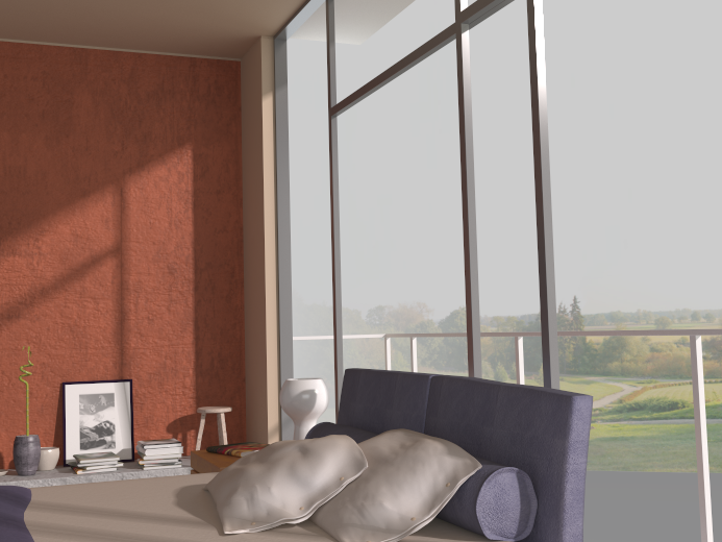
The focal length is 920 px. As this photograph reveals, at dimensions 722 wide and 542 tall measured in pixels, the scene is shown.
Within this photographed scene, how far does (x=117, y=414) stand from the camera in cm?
633

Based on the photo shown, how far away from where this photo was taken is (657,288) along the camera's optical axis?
850 inches

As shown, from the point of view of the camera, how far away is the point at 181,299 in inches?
260

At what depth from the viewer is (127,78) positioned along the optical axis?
21.5 ft

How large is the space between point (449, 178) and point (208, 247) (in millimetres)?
17038

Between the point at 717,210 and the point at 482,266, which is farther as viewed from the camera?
the point at 482,266

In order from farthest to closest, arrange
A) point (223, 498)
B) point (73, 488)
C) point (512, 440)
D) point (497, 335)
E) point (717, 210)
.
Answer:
point (717, 210) → point (497, 335) → point (73, 488) → point (223, 498) → point (512, 440)

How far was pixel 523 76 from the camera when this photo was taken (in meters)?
22.8

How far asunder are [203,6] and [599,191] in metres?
17.7

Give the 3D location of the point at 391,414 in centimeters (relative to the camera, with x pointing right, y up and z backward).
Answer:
(11, -52, -339)

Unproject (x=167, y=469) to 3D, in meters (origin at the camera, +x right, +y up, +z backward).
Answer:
(-1.23, -1.26, -5.91)

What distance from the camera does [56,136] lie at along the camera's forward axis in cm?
636

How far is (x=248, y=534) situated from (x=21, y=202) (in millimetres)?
4359

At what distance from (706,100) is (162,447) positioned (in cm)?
1879

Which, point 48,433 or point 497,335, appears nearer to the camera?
point 497,335

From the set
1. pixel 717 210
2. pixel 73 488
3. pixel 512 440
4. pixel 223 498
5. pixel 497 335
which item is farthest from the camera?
pixel 717 210

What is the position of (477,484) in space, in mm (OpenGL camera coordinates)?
(303, -553, -2413)

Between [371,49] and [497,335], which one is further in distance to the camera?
[371,49]

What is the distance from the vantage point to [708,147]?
21.4m

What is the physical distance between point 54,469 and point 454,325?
690 inches

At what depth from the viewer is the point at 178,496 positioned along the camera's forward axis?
10.4 feet

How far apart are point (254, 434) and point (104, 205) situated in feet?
6.25

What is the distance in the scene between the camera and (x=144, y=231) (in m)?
6.53
